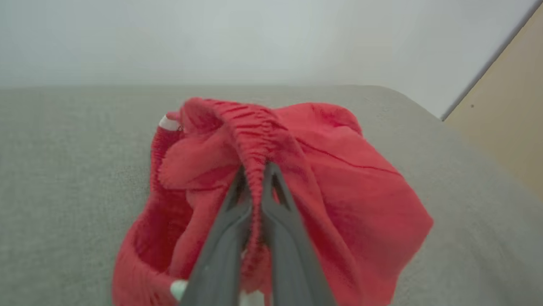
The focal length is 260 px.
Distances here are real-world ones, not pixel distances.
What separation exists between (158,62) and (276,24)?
240 millimetres

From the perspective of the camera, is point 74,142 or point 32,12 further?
point 32,12

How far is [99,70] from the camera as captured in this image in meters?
0.412

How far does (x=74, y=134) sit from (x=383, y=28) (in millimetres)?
719

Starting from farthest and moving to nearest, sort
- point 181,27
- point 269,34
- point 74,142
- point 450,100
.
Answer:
point 450,100 → point 269,34 → point 181,27 → point 74,142

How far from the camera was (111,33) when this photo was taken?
1.283ft

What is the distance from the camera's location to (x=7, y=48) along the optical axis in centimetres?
33.2

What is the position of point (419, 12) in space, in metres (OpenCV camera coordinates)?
(0.389, -0.371, 0.719)

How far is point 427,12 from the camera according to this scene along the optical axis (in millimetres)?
738

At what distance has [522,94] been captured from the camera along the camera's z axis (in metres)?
0.921

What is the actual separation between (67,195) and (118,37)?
0.311 metres

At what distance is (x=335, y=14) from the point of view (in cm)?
59.0

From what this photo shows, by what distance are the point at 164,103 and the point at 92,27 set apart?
0.582ft

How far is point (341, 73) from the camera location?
0.715 m

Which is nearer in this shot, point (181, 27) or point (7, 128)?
point (7, 128)

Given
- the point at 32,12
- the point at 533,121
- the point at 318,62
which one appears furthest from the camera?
the point at 533,121

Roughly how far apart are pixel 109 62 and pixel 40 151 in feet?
0.846

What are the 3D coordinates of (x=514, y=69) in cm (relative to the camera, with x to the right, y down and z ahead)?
(85.6, -29.4, 95.3)

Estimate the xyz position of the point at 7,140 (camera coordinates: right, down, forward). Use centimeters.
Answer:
(-22.9, -1.2, 20.9)

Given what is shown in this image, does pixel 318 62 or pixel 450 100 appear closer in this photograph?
pixel 318 62

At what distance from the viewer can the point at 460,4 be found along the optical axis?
78.2 cm

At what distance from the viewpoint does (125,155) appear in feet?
0.786

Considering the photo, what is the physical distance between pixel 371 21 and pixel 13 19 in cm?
68.6
